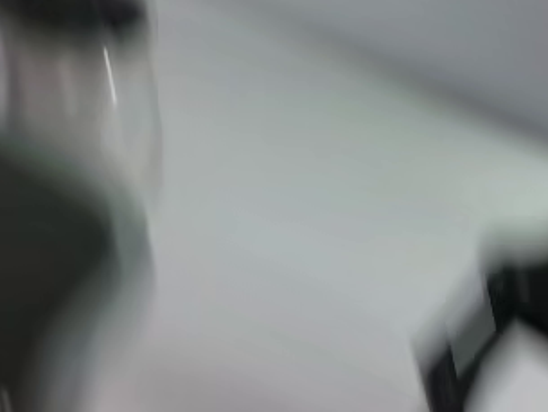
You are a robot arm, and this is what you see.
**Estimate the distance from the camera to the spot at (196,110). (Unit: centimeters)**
72.5 centimetres

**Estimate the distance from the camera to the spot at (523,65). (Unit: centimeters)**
80.2 centimetres

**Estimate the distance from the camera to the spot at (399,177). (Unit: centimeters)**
72.8 centimetres

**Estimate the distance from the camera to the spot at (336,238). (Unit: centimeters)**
65.4 centimetres

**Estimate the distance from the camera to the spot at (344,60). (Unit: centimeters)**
84.2 centimetres

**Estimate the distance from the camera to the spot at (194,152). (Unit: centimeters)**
68.7 centimetres

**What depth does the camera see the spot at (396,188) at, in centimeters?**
71.5 centimetres

